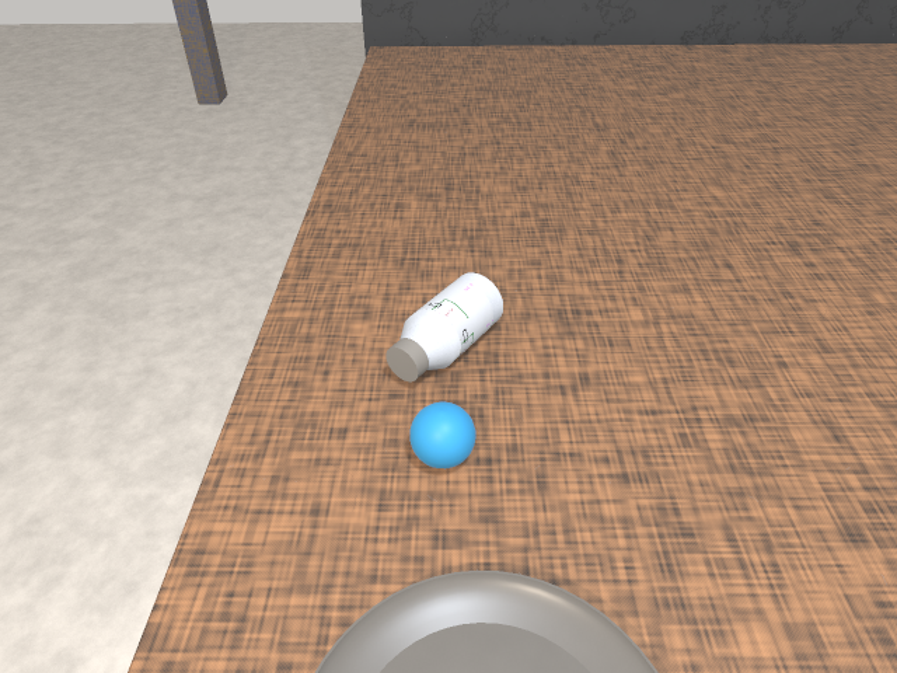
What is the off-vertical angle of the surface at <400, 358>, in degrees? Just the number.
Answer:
1
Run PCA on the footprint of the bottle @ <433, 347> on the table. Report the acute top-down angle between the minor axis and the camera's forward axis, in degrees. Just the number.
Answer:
54
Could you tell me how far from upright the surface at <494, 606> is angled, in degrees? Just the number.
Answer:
69
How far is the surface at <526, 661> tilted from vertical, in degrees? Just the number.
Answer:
90
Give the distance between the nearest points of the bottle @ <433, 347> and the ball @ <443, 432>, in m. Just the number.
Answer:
0.039
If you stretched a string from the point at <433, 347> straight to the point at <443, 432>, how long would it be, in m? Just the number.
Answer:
0.088
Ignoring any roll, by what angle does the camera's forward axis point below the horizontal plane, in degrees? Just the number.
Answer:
39
